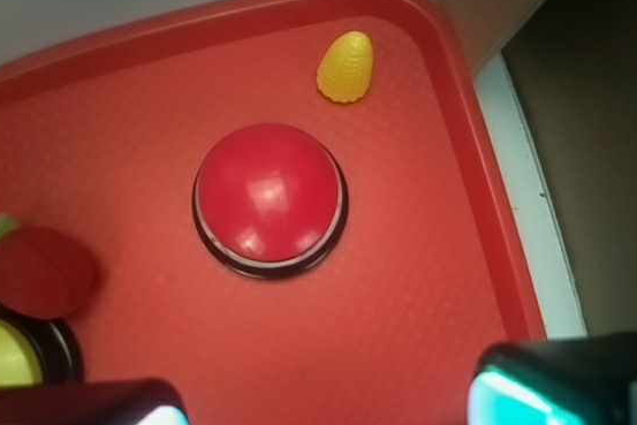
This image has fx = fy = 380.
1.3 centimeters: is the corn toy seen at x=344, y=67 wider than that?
Yep.

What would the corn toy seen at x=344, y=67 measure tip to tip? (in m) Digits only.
0.041

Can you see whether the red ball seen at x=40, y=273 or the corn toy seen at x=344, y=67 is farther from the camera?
corn toy

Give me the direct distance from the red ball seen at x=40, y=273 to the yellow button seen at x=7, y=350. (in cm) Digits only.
4.4

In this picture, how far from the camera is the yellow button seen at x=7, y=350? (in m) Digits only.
0.172

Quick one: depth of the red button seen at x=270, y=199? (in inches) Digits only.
7.1

